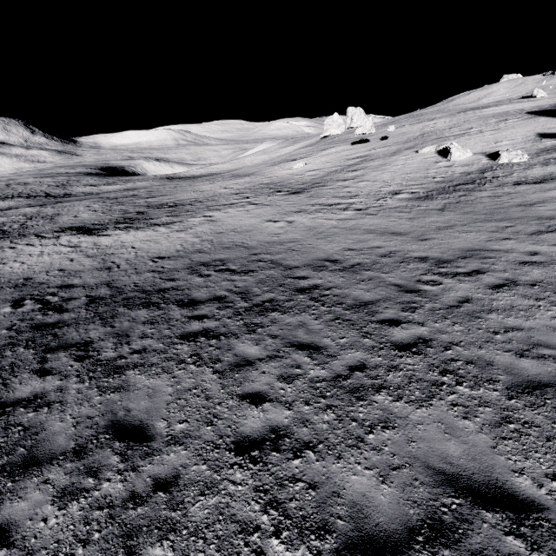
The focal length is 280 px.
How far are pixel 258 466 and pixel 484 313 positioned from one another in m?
6.67

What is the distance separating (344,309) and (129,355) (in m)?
6.19

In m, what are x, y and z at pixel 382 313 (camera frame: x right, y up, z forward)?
(2.97, -1.00, 7.89)

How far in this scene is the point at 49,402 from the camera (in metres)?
6.27

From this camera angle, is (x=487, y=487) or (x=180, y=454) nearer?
(x=487, y=487)

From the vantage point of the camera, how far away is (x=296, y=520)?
372cm

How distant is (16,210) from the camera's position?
4003 cm

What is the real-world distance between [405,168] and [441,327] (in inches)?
946

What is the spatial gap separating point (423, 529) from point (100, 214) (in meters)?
37.8

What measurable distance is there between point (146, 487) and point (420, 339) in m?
6.22

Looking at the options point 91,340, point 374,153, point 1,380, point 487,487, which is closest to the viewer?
point 487,487

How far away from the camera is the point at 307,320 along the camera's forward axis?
26.6ft

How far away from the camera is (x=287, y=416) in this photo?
523 centimetres

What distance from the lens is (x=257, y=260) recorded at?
43.5ft

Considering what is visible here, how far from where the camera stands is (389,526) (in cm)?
355

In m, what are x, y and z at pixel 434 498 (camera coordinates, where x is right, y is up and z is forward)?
(2.13, -2.99, 3.77)

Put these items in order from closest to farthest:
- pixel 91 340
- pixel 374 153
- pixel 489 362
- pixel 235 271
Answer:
pixel 489 362 → pixel 91 340 → pixel 235 271 → pixel 374 153

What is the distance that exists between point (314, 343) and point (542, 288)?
663cm

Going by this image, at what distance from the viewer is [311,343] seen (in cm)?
712

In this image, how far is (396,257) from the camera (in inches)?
441

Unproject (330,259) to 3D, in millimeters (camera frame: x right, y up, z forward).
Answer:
(2289, 814, 12109)

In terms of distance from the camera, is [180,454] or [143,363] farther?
[143,363]

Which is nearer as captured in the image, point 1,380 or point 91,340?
point 1,380
